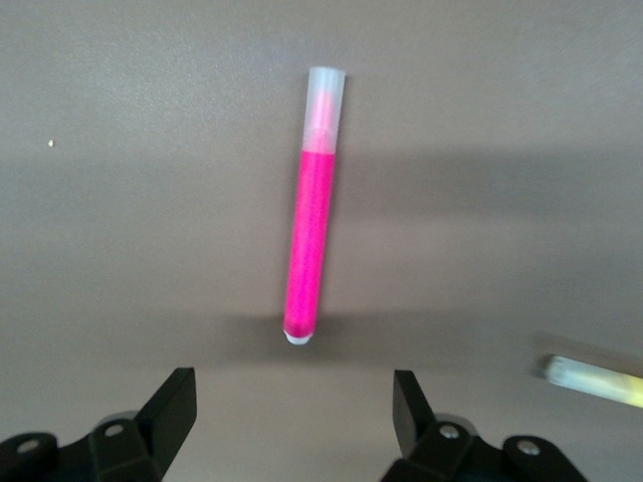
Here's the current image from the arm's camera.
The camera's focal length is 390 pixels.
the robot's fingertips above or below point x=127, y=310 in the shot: below
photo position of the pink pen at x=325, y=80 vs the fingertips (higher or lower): higher
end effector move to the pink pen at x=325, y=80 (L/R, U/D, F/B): 11 millimeters right, 129 millimeters up, 21 millimeters forward
